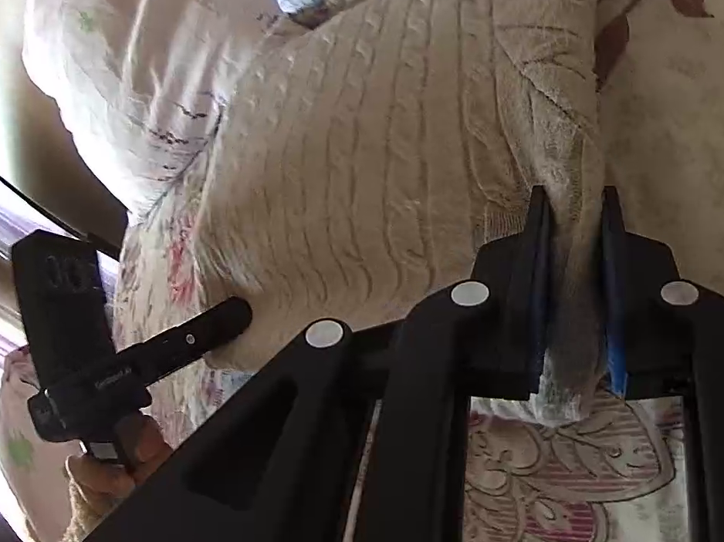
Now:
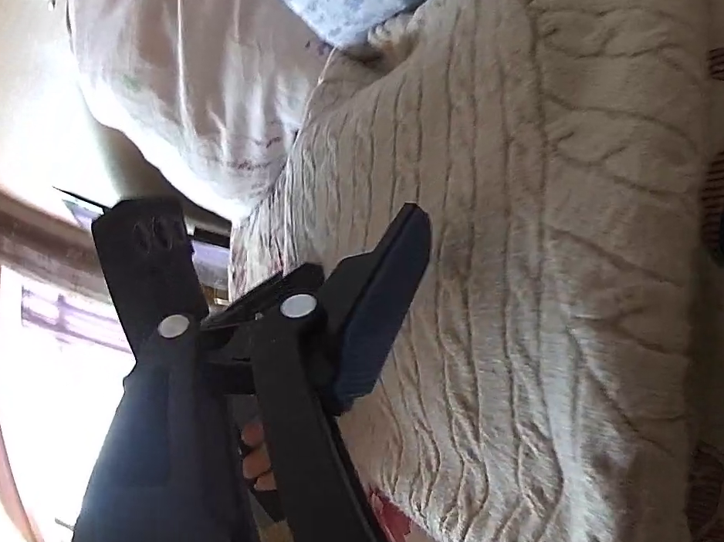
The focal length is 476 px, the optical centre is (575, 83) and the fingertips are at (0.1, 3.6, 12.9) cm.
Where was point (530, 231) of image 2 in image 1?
[482, 37]
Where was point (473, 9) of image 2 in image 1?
out of view
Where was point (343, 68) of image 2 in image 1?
[292, 27]
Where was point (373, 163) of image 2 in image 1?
[334, 53]
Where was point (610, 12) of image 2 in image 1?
out of view
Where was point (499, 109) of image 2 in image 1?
out of view
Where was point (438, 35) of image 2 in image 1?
out of view
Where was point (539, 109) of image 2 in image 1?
out of view
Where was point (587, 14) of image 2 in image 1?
out of view
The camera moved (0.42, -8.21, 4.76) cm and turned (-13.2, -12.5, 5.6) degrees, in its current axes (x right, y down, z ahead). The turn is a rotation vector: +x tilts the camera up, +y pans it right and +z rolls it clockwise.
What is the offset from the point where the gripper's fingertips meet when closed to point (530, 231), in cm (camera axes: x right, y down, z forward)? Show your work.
Same point in image 1: (482, 37)
Lens distortion: small
With the camera's turn undone = (482, 37) rotated by (13.2, 12.5, -5.6) degrees = (576, -72)
Shift in y = -72 − 231 = -303 px
Pixels from centre = -72 − 83 = -155 px
Depth = (focal length × move down − pixels from centre × move ahead) / shift = (476 × (-8.21) − (-155) × 4.76) / (-303) = (-3907.96 − (-737.8)) / (-303) = -3170.16 / (-303) = 10.5 cm
Right of the camera = (x − centre x) × depth / focal length = (530 − 575) × 10.5 / 476 = -1.0 cm
Down from the camera = (y − centre y) × depth / focal length = (231 − 83) × 10.5 / 476 = 3.3 cm
Offset = (right, down, depth) − fingertips = (-1.0, 3.3, 10.5) − (0.1, 3.6, 12.9) = (-1.1, -0.3, -2.4) cm
Between the fingers? yes
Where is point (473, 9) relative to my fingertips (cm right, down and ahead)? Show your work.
Same point in image 1: out of view, so can't triangulate
Estimated depth ≈ 15.3 cm
Right of the camera = (x − centre x) × depth / focal length = (473 − 575) × 15.3 / 476 = -3.3 cm
Down from the camera = (y − centre y) × depth / focal length = (9 − 83) × 15.3 / 476 = -2.4 cm
Offset = (right, down, depth) − fingertips = (-3.3, -2.4, 15.3) − (0.1, 3.6, 12.9) = (-3.4, -6.0, 2.4) cm
Between the fingers? no
